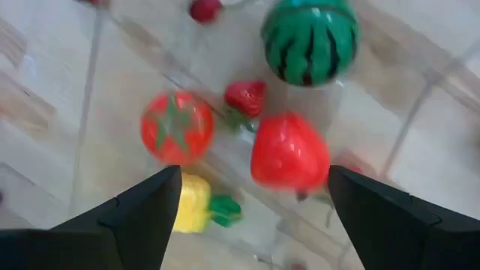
> Reading this photo right to left, which comes first, the large red fruit at (289, 153) or the tomato at (178, 127)?
the large red fruit
> With only rightward moves allowed in the camera's view, which of the striped melon at (309, 40) or the tomato at (178, 127) should be moved to close the gap between them?
the tomato
